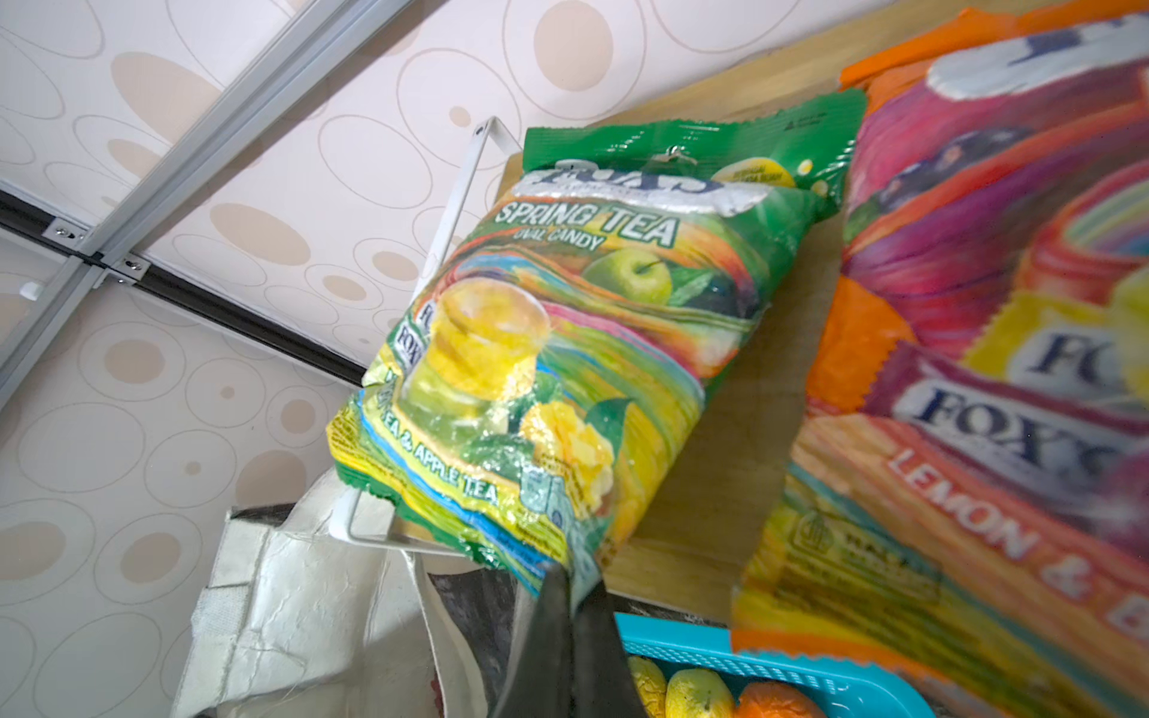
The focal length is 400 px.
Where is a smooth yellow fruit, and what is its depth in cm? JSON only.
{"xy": [692, 681], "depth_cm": 33.0}
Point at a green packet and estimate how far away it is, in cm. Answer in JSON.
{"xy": [544, 375], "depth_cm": 10.1}
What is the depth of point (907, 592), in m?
0.063
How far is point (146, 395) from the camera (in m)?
0.560
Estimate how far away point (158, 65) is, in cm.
32.4
